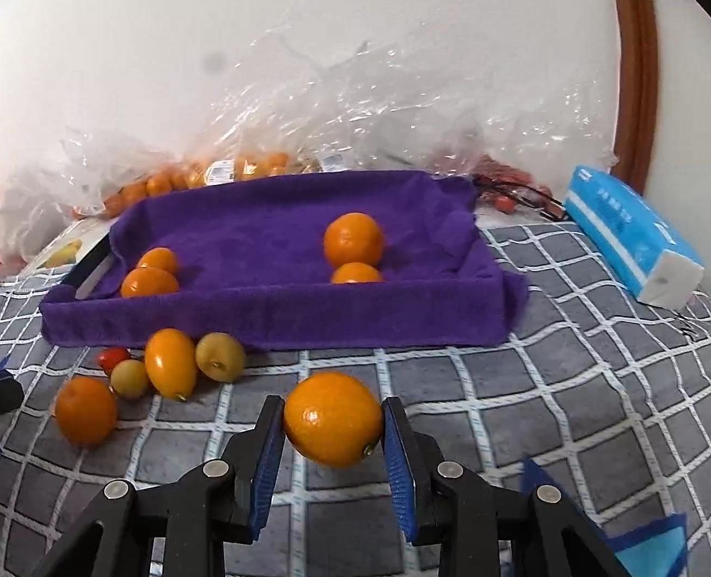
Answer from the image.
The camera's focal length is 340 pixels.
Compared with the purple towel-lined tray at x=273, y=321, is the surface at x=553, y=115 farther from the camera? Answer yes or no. yes
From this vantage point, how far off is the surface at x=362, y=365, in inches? 6.9 in
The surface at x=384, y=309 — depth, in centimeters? 17.7 cm
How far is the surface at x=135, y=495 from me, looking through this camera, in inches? 2.1 in
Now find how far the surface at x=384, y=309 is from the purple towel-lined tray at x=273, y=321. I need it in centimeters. 6.0 cm
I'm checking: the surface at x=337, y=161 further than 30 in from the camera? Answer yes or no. no
